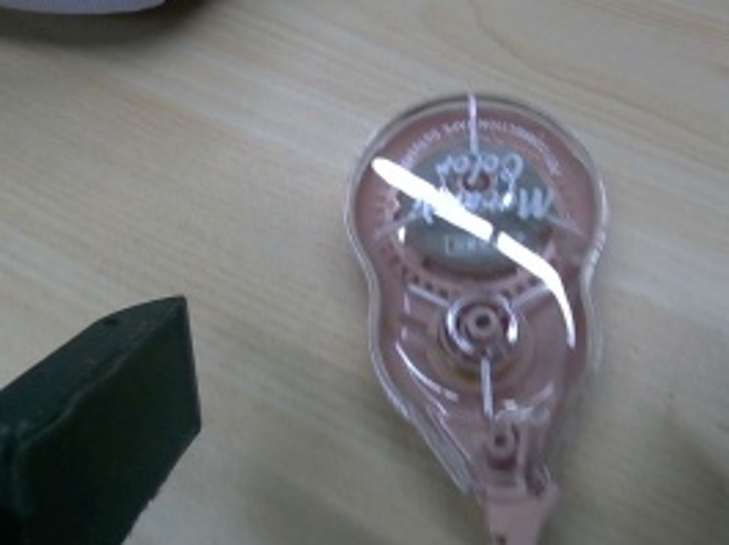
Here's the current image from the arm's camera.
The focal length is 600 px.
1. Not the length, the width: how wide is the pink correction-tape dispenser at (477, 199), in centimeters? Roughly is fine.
4 centimeters, roughly.
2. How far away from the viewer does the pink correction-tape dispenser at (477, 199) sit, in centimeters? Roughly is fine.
It's about 12 centimeters away.
